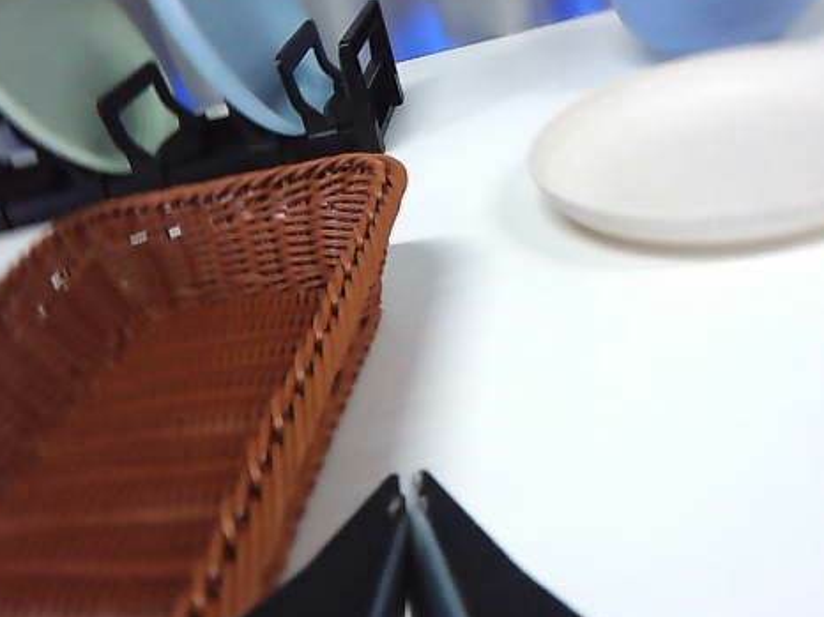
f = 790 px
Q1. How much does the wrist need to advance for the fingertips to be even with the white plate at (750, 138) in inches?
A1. 13.4 inches

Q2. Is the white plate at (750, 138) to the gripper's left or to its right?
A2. right

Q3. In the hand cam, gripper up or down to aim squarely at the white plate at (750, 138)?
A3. up

